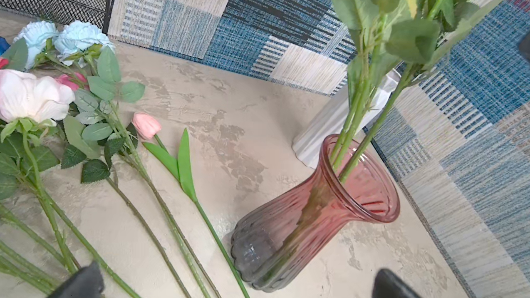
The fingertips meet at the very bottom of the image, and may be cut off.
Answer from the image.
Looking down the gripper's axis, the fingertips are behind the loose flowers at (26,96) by 229mm.
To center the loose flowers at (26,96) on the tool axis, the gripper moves 236mm left and 25mm down.
